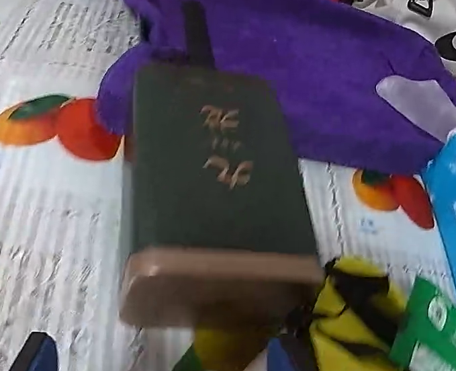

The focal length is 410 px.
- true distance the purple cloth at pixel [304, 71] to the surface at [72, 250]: 25.6cm.
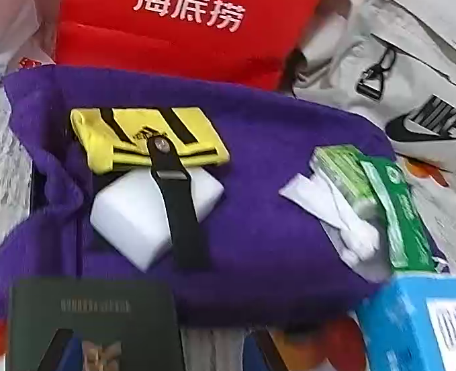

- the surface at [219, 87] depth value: 37.2cm.
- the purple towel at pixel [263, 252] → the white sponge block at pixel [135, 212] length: 10.7cm.
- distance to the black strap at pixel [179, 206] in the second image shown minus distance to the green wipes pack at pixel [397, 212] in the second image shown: -8.3cm.
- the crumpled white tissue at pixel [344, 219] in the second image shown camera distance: 34.1cm.
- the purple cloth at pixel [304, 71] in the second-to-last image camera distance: 35.7cm.
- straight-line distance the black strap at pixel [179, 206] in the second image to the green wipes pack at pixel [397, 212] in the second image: 19.6cm.
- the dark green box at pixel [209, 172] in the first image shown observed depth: 17.1cm.
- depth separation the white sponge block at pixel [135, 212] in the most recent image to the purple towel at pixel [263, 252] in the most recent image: 6.1cm.
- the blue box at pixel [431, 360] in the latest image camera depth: 22.7cm.
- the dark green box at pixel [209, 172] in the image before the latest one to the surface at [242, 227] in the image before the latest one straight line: 2.8cm.
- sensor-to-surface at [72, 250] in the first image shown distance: 19.6cm.
